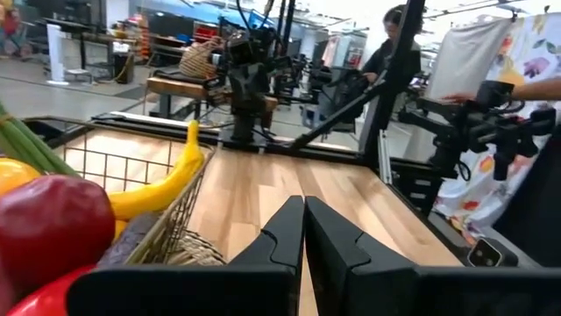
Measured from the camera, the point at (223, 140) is 0.72 m away.
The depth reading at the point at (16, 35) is 4.73 m.
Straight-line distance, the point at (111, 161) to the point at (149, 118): 0.29 m.
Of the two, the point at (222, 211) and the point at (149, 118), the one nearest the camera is the point at (222, 211).
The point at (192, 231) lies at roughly 0.39 m from the camera.
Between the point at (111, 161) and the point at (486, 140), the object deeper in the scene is the point at (486, 140).
